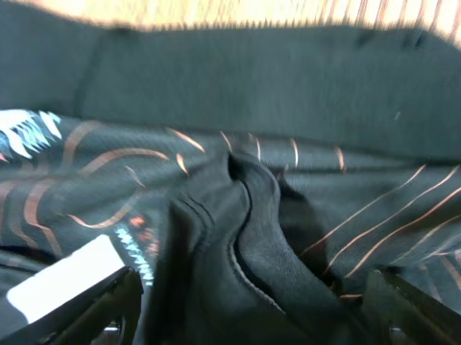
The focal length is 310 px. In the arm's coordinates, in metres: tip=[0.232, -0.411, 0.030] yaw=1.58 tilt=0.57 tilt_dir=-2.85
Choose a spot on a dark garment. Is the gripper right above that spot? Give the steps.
Dark garment: pixel (265, 215)
Going straight down, the gripper lands at: (254, 281)
Offset right in the picture ≈ 0.003 m
Offset up in the picture ≈ 0.021 m
Picture right, in the arm's axes = (cos(yaw), sin(yaw)) = (cos(1.58), sin(1.58)) = (-0.009, 1.000)
Picture up, in the arm's axes = (-sin(yaw), cos(yaw)) = (-1.000, -0.009)
Move = offset right × picture right + offset up × picture up = 0.003 × (-0.009, 1.000) + 0.021 × (-1.000, -0.009) = (-0.021, 0.003) m
Goal = tip + move = (0.232, -0.411) + (-0.021, 0.003) = (0.211, -0.408) m
Distance to move = √((-0.021)² + 0.003²) = 0.021 m
Lined up (within 0.02 m)? 0.021 ≥ 0.02, so no
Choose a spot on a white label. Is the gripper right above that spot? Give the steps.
White label: pixel (79, 271)
Going straight down, the gripper lands at: (254, 281)
Offset right in the picture ≈ -0.063 m
Offset up in the picture ≈ 0.001 m
Picture right, in the arm's axes = (cos(yaw), sin(yaw)) = (cos(1.58), sin(1.58)) = (-0.009, 1.000)
Picture up, in the arm's axes = (-sin(yaw), cos(yaw)) = (-1.000, -0.009)
Move = offset right × picture right + offset up × picture up = -0.063 × (-0.009, 1.000) + 0.001 × (-1.000, -0.009) = (0.000, -0.063) m
Goal = tip + move = (0.232, -0.411) + (0.000, -0.063) = (0.232, -0.474) m
Distance to move = √(0.000² + (-0.063)²) = 0.063 m
Lined up (within 0.02 m)? 0.063 ≥ 0.02, so no
